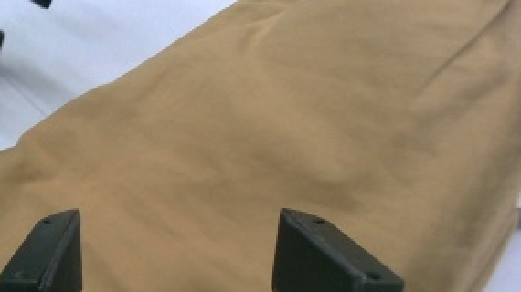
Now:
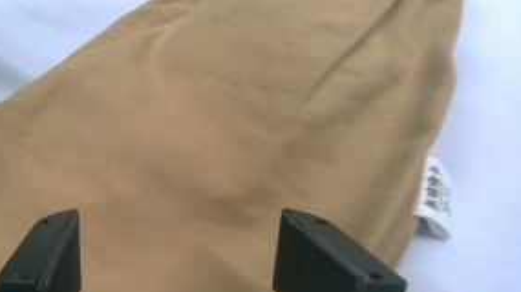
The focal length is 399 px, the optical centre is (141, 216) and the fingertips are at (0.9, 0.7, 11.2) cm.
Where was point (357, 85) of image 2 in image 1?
[465, 84]
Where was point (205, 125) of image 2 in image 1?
[312, 114]
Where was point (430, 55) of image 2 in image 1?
out of view
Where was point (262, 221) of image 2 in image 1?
[367, 206]
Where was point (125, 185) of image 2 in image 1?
[235, 165]
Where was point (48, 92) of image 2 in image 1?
[158, 75]
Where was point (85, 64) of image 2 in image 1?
[189, 52]
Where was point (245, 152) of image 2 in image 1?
[353, 141]
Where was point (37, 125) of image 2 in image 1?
[145, 106]
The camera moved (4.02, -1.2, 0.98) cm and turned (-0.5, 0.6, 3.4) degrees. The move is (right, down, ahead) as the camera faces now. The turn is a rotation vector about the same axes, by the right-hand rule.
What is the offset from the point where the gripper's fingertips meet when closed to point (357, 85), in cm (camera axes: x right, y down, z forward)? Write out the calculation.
Same point in image 1: (465, 84)
Lens distortion: small
Corrected for the turn = (465, 84) rotated by (0.5, -0.6, -3.4) degrees = (451, 62)
Parallax in x = 451 − 357 = 94 px
Pixels from centre = 451 − 141 = 310 px
Depth = (focal length × move right − pixels from centre × move ahead) ÷ parallax = (399 × 4.02 − 310 × 0.98) ÷ 94 = (1603.98 − 303.8) ÷ 94 = 1300.18 ÷ 94 = 13.8 cm
Right of the camera = (x − centre x) × depth ÷ focal length = (357 − 141) × 13.8 ÷ 399 = 7.5 cm
Down from the camera = (y − centre y) × depth ÷ focal length = (85 − 216) × 13.8 ÷ 399 = -4.5 cm
Offset = (right, down, depth) − fingertips = (7.5, -4.5, 13.8) − (0.9, 0.7, 11.2) = (6.6, -5.2, 2.6) cm
Is that point where the fingertips would close? no
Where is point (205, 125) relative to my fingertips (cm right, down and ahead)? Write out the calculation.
Same point in image 1: (312, 114)
Lens distortion: small
Corrected for the turn = (312, 114) rotated by (0.5, -0.6, -3.4) degrees = (301, 101)
Parallax in x = 301 − 205 = 96 px
Pixels from centre = 301 − 141 = 160 px
Depth = (focal length × move right − pixels from centre × move ahead) ÷ parallax = (399 × 4.02 − 160 × 0.98) ÷ 96 = (1603.98 − 156.8) ÷ 96 = 1447.18 ÷ 96 = 15.1 cm
Right of the camera = (x − centre x) × depth ÷ focal length = (205 − 141) × 15.1 ÷ 399 = 2.4 cm
Down from the camera = (y − centre y) × depth ÷ focal length = (125 − 216) × 15.1 ÷ 399 = -3.4 cm
Offset = (right, down, depth) − fingertips = (2.4, -3.4, 15.1) − (0.9, 0.7, 11.2) = (1.5, -4.1, 3.9) cm
Is that point where the fingertips would close? no
